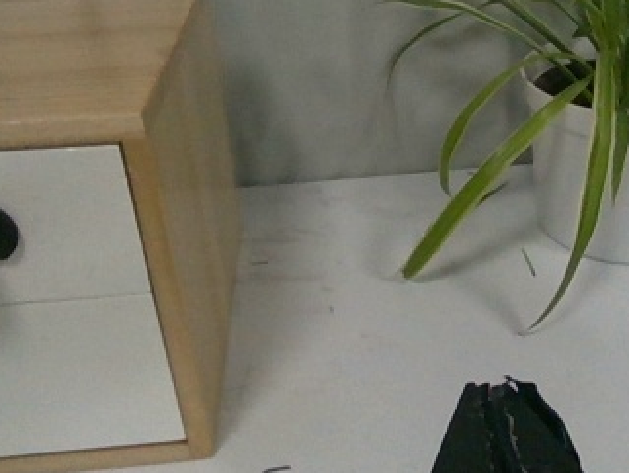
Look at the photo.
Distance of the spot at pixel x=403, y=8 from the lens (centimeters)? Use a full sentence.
The range from the camera to the spot at pixel x=403, y=8 is 65.4 cm.
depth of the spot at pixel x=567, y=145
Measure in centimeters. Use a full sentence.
The spot at pixel x=567, y=145 sits 57.5 cm from the camera.
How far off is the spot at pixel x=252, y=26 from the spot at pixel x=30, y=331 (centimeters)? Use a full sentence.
Measured in 3D, the distance from the spot at pixel x=30, y=331 to the spot at pixel x=252, y=26 is 34.6 cm.
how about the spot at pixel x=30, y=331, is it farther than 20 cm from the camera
yes
